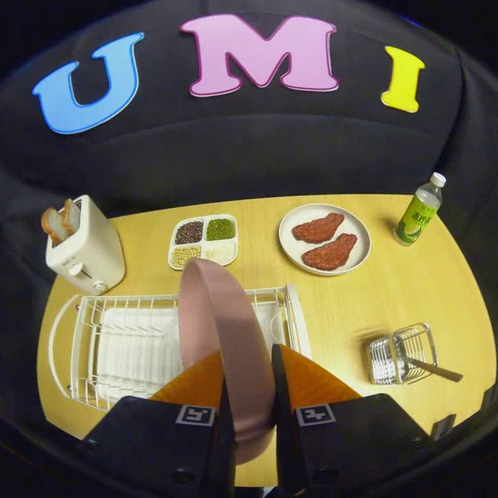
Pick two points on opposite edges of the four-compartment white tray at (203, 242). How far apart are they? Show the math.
Physical span ~ 15.6 cm
Edges: (169, 245), (237, 238)
Span in the image = sqrt((237 - 169)**2 + (245 - 238)**2) = 68 px
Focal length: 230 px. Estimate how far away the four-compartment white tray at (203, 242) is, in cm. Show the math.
Distance from the camera = focal length * physical span / span in the image = 230 * 15.6 / 68 = 52.8 cm
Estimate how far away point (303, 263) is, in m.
0.444
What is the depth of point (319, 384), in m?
0.090
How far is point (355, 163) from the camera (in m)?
0.594
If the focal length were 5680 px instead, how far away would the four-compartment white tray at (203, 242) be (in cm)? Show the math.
Distance from the camera = focal length * physical span / span in the image = 5680 * 15.6 / 68 = 1303.1 cm
